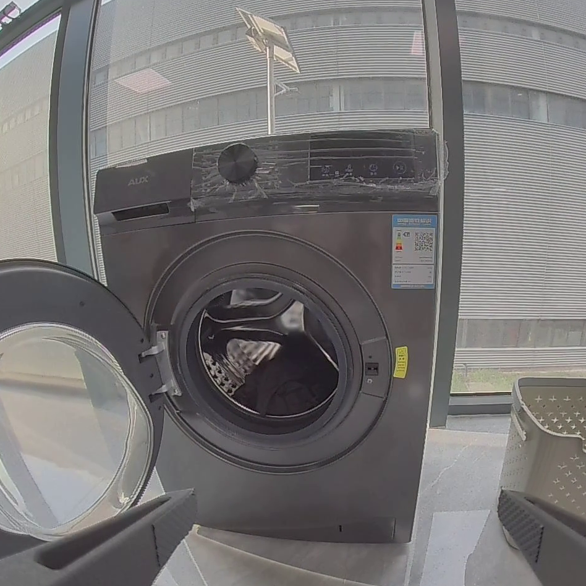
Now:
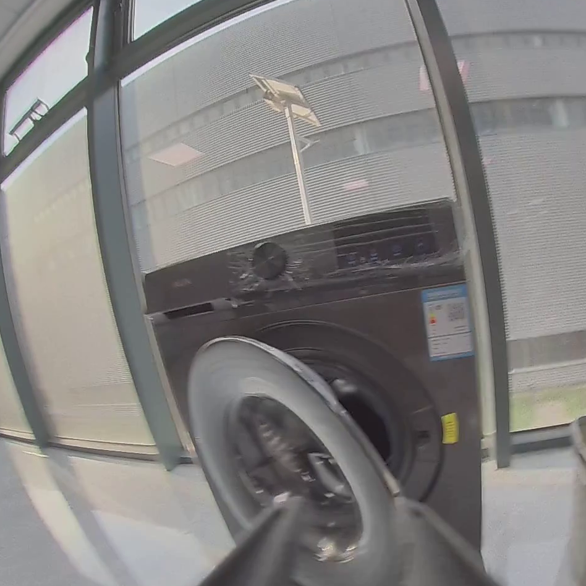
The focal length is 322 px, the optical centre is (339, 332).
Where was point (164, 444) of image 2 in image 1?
[93, 379]
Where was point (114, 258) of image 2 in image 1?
[64, 187]
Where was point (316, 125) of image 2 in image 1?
[296, 72]
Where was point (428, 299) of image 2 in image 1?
[398, 224]
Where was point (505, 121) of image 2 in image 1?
[485, 105]
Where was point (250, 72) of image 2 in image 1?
[237, 7]
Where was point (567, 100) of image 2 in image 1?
[551, 97]
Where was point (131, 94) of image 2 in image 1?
[109, 13]
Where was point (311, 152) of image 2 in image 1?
[286, 101]
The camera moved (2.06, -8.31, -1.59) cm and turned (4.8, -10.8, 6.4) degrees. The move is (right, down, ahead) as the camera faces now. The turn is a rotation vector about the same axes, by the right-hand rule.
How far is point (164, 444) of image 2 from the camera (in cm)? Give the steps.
In image 1: (93, 379)
Lens distortion: too large to triangulate
Estimated depth ~ 135.8 cm
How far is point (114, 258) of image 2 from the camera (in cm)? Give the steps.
In image 1: (64, 187)
Lens distortion: too large to triangulate
Estimated depth ~ 120.8 cm
